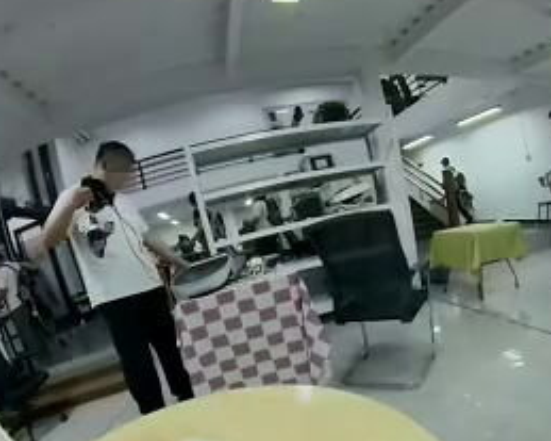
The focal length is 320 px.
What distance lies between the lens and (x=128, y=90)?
3.507m

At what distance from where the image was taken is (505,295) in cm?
259.7

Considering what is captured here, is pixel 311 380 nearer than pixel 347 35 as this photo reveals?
Yes

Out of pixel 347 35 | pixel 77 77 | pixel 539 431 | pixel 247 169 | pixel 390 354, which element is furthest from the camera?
pixel 247 169

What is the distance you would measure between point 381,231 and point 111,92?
10.885 ft

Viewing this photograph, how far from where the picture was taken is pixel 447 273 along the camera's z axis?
11.144 feet

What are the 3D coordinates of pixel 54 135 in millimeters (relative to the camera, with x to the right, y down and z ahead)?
(-2381, -1052, 3390)

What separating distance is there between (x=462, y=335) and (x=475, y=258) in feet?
2.855

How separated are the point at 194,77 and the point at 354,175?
2.022m

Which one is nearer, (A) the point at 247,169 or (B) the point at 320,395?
(B) the point at 320,395

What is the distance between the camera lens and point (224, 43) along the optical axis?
332.0 cm

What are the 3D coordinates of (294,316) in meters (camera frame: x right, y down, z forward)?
(0.091, 0.467, 1.548)

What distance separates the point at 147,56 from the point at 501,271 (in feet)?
14.908

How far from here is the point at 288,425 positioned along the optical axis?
0.370 metres

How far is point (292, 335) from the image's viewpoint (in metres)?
1.541

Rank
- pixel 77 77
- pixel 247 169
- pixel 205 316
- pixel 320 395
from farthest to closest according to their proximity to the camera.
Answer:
pixel 247 169 > pixel 77 77 > pixel 205 316 > pixel 320 395

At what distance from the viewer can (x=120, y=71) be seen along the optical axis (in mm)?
3256

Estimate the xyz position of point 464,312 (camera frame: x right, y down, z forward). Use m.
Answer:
(1.655, 0.715, 2.443)

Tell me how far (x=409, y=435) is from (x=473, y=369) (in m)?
1.698

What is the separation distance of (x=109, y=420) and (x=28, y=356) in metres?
1.146

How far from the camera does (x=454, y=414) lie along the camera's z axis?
46.19 inches

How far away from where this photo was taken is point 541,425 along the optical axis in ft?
2.930

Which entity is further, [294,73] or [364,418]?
[294,73]
